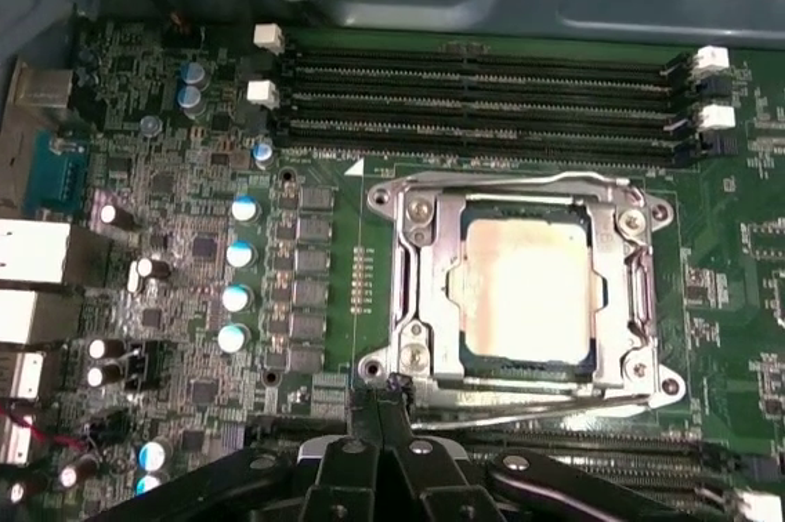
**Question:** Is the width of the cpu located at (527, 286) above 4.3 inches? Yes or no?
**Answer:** No

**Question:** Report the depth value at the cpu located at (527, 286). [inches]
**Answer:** 6.8 inches

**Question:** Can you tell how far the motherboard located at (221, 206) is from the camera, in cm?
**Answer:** 18.8 centimetres

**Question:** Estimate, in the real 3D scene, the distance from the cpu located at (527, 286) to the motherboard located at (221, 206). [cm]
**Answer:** 10.4 centimetres

